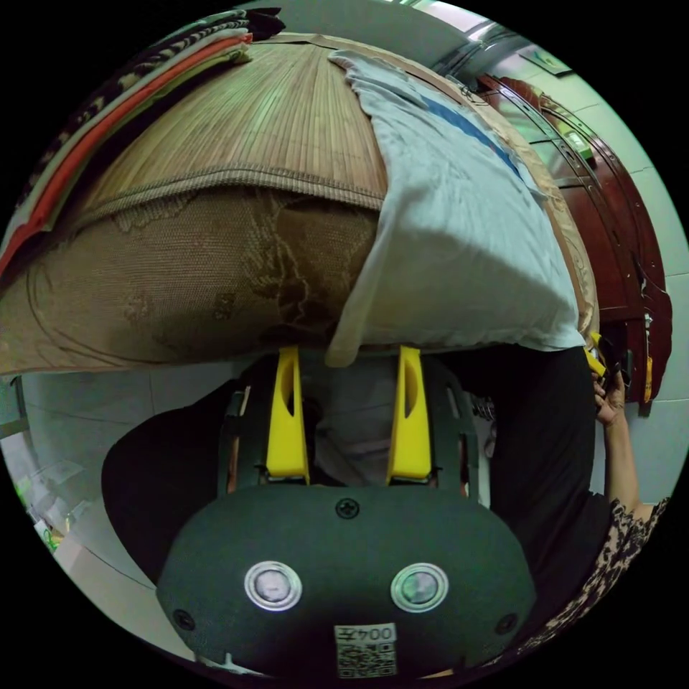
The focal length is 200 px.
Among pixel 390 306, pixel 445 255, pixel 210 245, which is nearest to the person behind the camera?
pixel 210 245

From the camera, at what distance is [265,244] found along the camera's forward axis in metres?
0.11

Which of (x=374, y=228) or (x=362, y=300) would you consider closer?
(x=374, y=228)

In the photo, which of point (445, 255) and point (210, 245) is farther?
point (445, 255)

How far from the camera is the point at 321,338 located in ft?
0.73

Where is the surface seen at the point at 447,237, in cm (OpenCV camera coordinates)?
(8.1, -9.1, 13.9)

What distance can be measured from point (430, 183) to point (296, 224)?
0.422 ft

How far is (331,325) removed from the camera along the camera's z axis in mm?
200

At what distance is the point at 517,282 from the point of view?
0.663 feet

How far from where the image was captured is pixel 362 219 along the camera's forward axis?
119mm

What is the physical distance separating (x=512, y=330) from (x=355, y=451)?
579 millimetres

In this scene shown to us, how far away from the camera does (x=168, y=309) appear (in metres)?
0.12

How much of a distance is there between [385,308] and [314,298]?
0.220ft

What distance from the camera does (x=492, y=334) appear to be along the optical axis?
0.29 meters

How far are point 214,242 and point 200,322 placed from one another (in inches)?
2.89

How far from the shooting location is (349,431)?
712mm

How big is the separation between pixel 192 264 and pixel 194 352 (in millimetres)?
111

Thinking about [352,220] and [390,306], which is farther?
[390,306]

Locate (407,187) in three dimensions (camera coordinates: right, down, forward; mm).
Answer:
(43, -119, 116)

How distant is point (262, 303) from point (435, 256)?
146 mm

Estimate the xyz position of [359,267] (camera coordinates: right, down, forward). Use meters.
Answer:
(0.008, -0.061, 0.143)

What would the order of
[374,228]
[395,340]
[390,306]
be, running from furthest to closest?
[395,340]
[390,306]
[374,228]

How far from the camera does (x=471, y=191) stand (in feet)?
0.56
